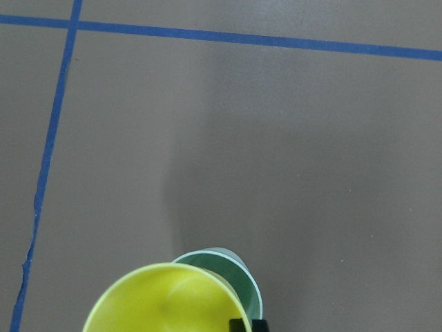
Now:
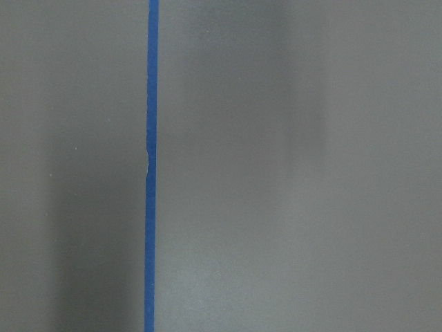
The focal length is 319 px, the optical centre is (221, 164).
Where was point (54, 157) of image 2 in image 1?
[347, 241]
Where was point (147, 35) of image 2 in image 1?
out of view
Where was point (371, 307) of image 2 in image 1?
out of view
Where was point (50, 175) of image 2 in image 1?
[342, 260]
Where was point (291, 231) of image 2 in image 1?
out of view
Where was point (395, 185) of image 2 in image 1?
out of view
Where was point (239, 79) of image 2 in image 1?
out of view
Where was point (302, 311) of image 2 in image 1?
out of view
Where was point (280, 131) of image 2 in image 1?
out of view
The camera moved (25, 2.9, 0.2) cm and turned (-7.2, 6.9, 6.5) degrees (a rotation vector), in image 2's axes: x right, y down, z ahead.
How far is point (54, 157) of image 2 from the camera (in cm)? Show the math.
In image 1: (347, 241)
Lens distortion: small
Without the rotation = (347, 241) rotated by (7.2, -6.9, -6.5) degrees = (308, 186)
Shift in x = 308 - 54 = 254 px
Pixels from centre = 308 - 221 = 87 px
Depth = (focal length * move right - pixels from centre * move ahead) / shift = (319 * 25 - 87 * 0.2) / 254 = (7975 - 17.4) / 254 = 7957.6 / 254 = 31.3 cm
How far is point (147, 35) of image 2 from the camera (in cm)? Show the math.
In image 1: out of view, so can't triangulate
Depth by eye: about 31.3 cm
